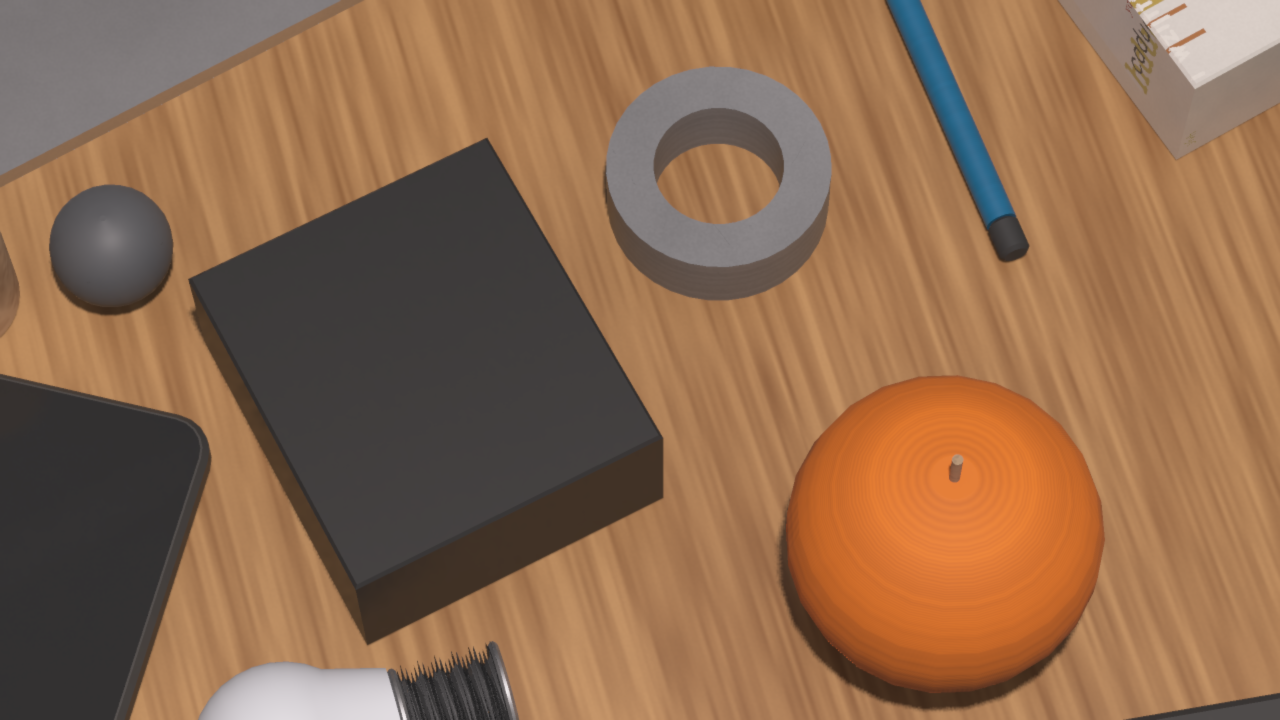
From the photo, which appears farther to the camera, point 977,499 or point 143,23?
point 143,23

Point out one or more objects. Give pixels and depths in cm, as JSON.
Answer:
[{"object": "ball", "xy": [111, 245], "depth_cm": 90.0}]

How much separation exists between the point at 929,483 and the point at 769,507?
0.078m

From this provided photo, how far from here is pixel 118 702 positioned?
87.4 centimetres

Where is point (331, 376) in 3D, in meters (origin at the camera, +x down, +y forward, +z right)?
(0.004, 0.875, -0.072)

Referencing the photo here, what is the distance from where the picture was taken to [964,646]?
0.836 metres

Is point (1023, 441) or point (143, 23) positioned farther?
point (143, 23)

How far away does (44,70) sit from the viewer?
0.946 metres

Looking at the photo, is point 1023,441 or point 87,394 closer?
point 1023,441

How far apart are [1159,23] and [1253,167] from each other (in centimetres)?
5.1

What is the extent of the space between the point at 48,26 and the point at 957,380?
258 mm

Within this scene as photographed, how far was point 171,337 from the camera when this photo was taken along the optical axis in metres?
0.922

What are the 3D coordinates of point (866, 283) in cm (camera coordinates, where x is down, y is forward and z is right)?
(-1.9, 92.6, 5.6)

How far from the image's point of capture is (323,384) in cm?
87.4

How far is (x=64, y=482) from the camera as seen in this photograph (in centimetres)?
89.7

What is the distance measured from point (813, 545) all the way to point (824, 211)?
11.0 centimetres

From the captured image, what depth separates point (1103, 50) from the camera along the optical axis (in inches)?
37.28

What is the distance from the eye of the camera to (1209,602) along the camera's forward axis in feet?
2.923
